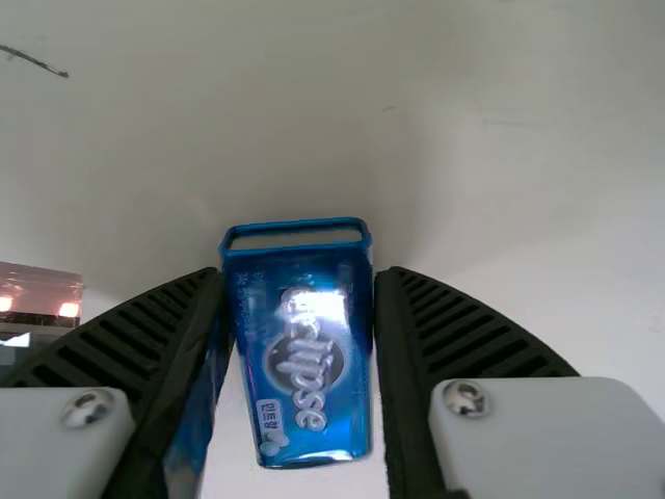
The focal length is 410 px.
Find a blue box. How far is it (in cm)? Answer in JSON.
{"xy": [298, 276], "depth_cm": 10.6}
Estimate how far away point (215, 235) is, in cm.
11.5
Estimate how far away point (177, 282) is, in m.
0.111
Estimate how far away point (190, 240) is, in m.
0.114
